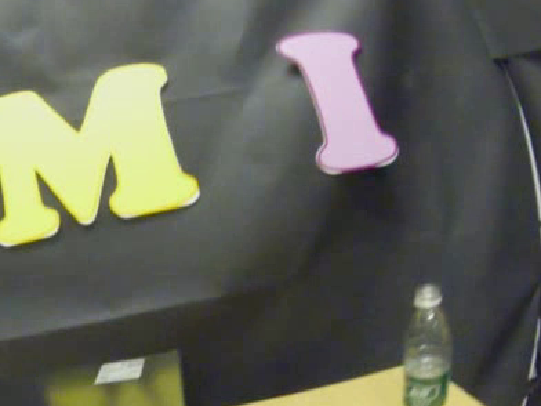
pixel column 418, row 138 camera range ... 82 cm
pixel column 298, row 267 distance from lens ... 74 cm
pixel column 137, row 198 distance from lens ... 69 cm
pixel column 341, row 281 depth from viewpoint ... 76 cm
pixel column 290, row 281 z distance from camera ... 73 cm
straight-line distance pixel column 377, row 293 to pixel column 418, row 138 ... 34 cm
